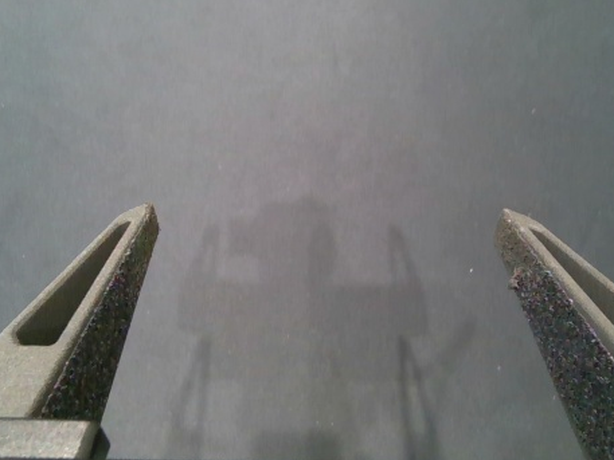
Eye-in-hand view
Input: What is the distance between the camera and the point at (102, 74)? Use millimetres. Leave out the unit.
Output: 293
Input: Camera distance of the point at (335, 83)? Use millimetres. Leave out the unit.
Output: 294
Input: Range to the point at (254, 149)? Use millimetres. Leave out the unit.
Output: 273
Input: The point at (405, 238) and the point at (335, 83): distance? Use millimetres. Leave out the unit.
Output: 117
